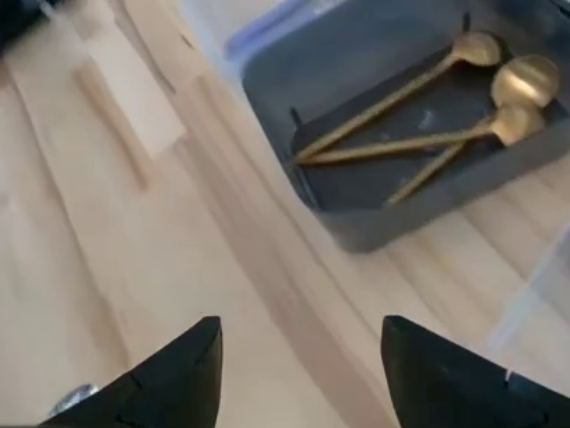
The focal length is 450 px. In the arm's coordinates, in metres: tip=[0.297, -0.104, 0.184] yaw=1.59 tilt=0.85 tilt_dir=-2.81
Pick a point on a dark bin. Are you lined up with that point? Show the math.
Dark bin: pixel (370, 44)
Spot straight below the gripper: (388, 413)
Offset right in the picture ≈ 0.019 m, ignoring height (the point only appears left of the landing spot because of the viewpoint)
Offset up in the picture ≈ 0.234 m
Picture right, in the arm's axes = (cos(yaw), sin(yaw)) = (cos(1.59), sin(1.59)) = (-0.019, 1.000)
Picture up, in the arm's axes = (-sin(yaw), cos(yaw)) = (-1.000, -0.019)
Move = offset right * picture right + offset up * picture up = 0.019 * (-0.019, 1.000) + 0.234 * (-1.000, -0.019) = (-0.234, 0.015) m
Target = tip + move = (0.297, -0.104) + (-0.234, 0.015) = (0.063, -0.089) m
Distance to move = sqrt((-0.234)^2 + 0.015^2) = 0.234 m
Lined up (within 0.02 m)? 0.234 >= 0.02, so no
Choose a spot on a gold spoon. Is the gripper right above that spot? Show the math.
Gold spoon: pixel (475, 46)
Spot straight below the gripper: (388, 413)
Offset right in the picture ≈ 0.093 m
Offset up in the picture ≈ 0.252 m
Picture right, in the arm's axes = (cos(yaw), sin(yaw)) = (cos(1.59), sin(1.59)) = (-0.019, 1.000)
Picture up, in the arm's axes = (-sin(yaw), cos(yaw)) = (-1.000, -0.019)
Move = offset right * picture right + offset up * picture up = 0.093 * (-0.019, 1.000) + 0.252 * (-1.000, -0.019) = (-0.254, 0.088) m
Target = tip + move = (0.297, -0.104) + (-0.254, 0.088) = (0.043, -0.016) m
Distance to move = sqrt((-0.254)^2 + 0.088^2) = 0.269 m
Lined up (within 0.02 m)? 0.269 >= 0.02, so no
